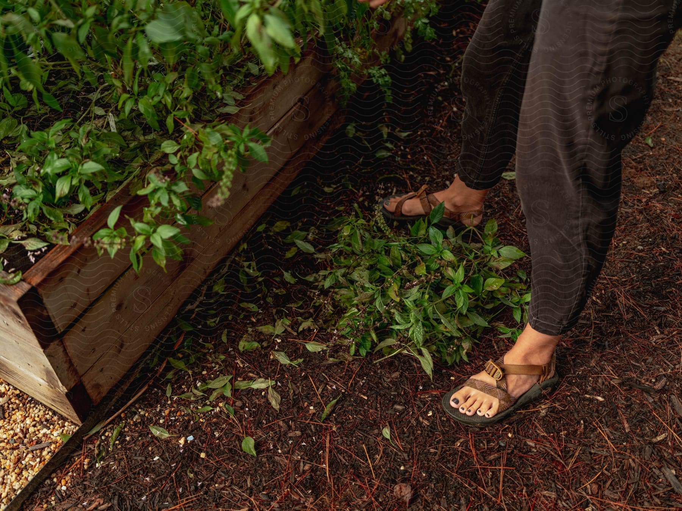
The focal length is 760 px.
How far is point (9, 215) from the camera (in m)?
1.57
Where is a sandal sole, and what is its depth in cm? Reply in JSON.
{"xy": [502, 415], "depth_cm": 163.7}
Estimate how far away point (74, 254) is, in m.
1.47
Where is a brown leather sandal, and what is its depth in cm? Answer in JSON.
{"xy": [501, 390], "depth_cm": 164.1}
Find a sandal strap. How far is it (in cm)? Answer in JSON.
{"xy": [518, 369], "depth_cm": 164.2}
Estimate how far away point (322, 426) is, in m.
1.67
